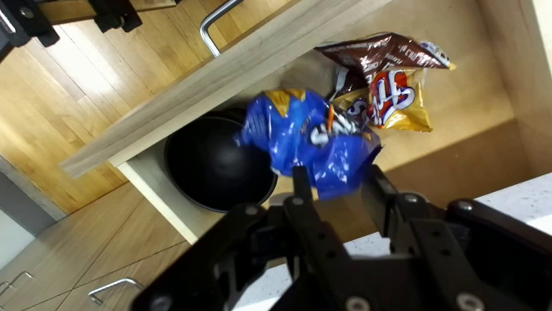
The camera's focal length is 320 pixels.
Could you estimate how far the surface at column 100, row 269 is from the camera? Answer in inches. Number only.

26.5

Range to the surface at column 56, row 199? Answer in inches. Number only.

56.2

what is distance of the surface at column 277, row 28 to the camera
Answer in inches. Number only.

8.6

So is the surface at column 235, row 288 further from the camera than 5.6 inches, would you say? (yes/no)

No

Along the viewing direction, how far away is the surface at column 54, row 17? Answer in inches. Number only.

9.6

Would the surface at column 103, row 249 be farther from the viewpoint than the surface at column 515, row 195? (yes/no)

Yes

